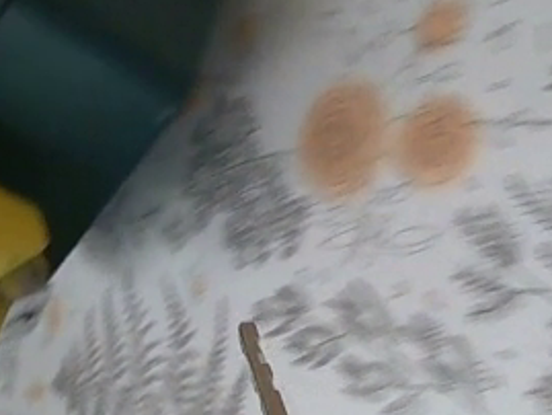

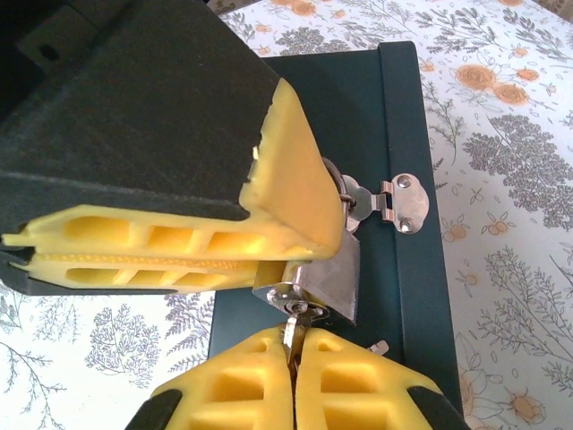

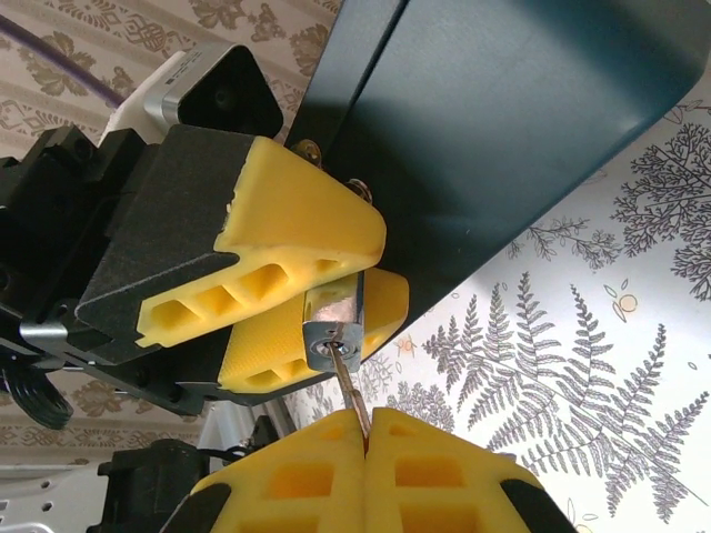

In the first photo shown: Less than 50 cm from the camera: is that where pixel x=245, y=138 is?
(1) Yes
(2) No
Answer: 1
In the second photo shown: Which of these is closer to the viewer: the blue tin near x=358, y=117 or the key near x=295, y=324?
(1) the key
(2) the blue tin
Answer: 1
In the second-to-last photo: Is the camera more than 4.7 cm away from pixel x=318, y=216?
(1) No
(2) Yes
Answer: 2
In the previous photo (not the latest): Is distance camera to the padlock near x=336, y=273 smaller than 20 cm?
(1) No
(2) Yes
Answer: 2
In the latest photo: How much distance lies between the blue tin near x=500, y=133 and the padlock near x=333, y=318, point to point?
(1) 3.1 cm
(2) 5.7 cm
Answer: 2
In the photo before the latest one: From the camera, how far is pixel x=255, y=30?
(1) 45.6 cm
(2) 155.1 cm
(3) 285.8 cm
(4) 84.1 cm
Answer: 1
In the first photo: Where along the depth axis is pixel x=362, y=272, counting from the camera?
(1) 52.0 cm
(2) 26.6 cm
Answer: 2
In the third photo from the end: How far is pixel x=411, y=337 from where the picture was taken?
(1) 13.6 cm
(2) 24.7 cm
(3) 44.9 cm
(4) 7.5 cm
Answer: 2
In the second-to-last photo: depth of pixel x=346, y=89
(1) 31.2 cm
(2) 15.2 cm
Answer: 2
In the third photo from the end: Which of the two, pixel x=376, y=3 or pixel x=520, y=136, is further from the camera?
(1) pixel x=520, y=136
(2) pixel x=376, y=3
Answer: 2
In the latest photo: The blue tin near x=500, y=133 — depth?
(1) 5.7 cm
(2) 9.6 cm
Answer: 2
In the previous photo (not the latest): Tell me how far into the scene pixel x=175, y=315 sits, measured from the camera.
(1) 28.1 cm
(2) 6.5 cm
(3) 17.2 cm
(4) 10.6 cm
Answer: 1
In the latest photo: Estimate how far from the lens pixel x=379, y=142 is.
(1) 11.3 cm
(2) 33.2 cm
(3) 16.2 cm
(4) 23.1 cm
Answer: 1
